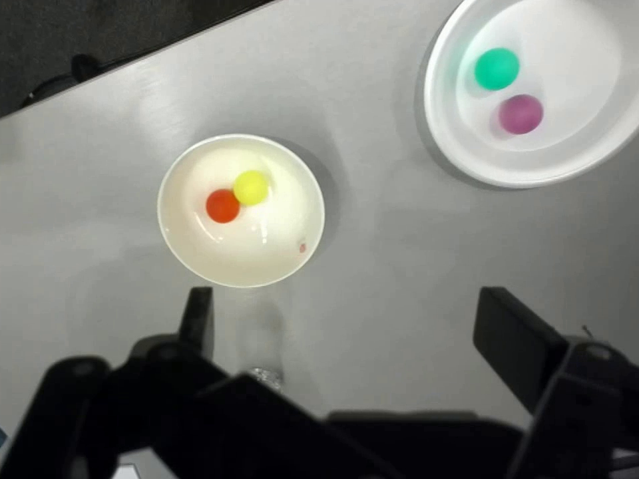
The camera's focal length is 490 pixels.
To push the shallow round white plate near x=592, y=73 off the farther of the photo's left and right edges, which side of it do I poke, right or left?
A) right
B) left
A
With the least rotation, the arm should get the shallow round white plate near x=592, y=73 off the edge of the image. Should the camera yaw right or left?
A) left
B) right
A
